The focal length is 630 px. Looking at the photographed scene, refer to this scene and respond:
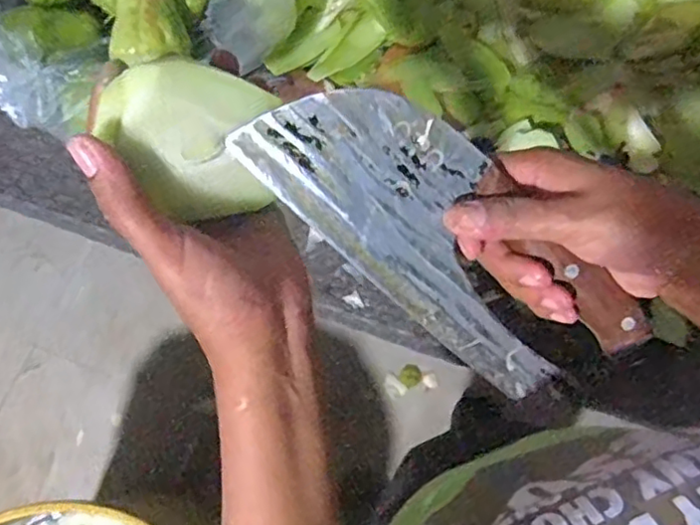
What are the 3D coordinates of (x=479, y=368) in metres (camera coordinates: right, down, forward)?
(0.070, 0.057, 0.341)

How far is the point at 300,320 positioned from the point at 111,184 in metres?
0.106

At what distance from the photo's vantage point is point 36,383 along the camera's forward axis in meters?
1.356

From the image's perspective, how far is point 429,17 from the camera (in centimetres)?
68.8

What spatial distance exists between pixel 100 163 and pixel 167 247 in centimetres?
4.4

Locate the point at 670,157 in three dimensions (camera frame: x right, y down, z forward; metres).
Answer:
(0.341, -0.111, 0.669)

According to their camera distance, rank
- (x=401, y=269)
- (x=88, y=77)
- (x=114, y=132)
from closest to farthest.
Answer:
1. (x=114, y=132)
2. (x=401, y=269)
3. (x=88, y=77)

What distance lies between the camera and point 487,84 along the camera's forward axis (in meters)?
0.690

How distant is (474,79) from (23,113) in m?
0.467

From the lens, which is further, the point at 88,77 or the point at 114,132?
the point at 88,77

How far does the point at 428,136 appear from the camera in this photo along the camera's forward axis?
1.016 ft

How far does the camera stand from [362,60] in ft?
2.302

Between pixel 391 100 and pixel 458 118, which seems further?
pixel 458 118

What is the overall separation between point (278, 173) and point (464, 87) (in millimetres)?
443

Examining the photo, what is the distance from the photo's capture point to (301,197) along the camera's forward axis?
31.3 centimetres

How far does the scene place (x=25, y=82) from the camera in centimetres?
61.8

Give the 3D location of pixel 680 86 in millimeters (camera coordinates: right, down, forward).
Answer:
(347, -185, 661)

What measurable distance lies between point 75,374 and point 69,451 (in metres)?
0.166

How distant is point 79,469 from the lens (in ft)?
4.147

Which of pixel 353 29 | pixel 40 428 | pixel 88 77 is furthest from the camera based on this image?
pixel 40 428

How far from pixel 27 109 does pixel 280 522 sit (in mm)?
510

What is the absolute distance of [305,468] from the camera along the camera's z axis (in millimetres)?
305

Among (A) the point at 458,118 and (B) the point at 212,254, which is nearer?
(B) the point at 212,254
